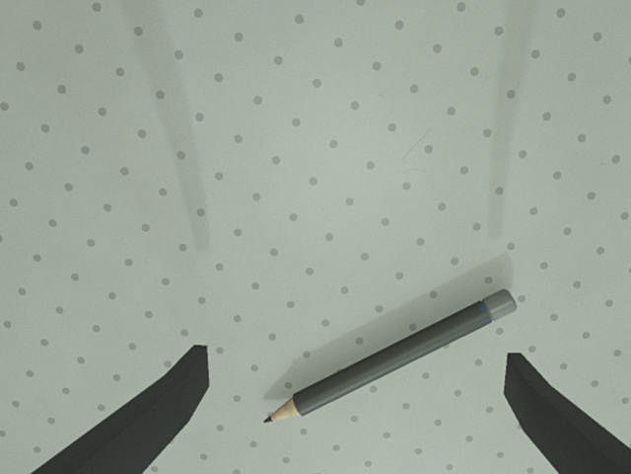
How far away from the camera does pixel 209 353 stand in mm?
187

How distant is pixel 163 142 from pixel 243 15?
0.167 feet

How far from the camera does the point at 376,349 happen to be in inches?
7.20

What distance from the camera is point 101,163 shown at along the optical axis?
0.570 feet

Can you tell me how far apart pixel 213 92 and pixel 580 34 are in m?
0.125

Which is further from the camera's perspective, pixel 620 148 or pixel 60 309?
pixel 60 309

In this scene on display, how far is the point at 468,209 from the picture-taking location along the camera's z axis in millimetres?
169

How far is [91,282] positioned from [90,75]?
7.4 cm

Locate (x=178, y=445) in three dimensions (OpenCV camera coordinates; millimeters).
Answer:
(-55, 84, 197)

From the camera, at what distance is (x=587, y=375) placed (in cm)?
18.0

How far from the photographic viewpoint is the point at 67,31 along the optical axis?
165 mm

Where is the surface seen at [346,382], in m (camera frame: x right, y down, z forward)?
(0.012, 0.054, 0.177)

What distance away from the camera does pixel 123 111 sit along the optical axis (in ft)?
0.556

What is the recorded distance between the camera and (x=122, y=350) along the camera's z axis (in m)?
0.189
